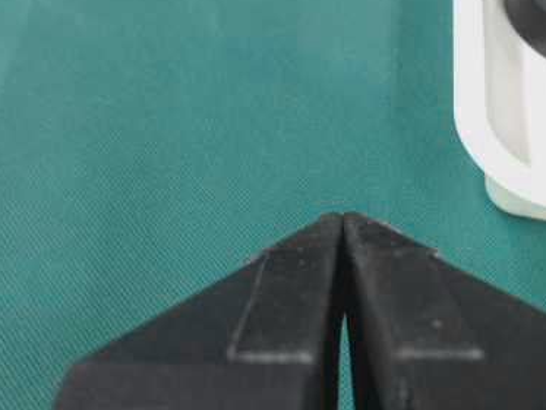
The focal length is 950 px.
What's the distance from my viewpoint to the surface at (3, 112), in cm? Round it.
approx. 31 centimetres
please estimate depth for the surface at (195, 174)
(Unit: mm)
approx. 305 millimetres
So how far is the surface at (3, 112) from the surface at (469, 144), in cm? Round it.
approx. 15 centimetres
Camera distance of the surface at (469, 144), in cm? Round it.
approx. 28 centimetres
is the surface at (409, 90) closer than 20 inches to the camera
yes
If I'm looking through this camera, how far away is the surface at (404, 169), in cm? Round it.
approx. 31 centimetres
